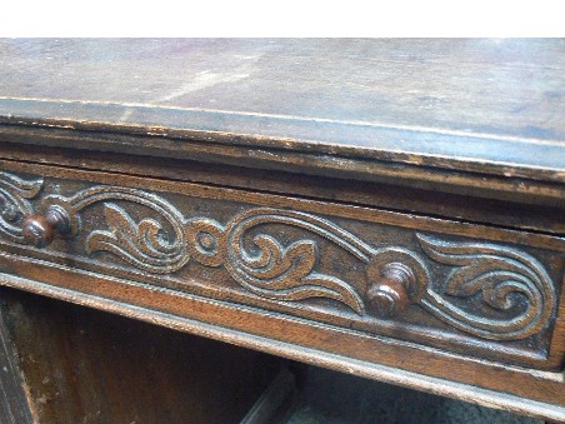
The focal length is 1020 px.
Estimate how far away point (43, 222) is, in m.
0.852
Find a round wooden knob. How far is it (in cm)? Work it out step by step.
Location: (391, 290)
Endpoints: (378, 315), (405, 265)
Apparent size = √((405 − 378)² + (315 − 265)²) = 57 px
Physical size ≈ 4.2 cm
Distance from the camera = focal length × physical size / apparent size = 1020 × 4.2 / 57 = 75.2 cm
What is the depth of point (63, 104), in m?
0.809
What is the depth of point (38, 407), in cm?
98.6
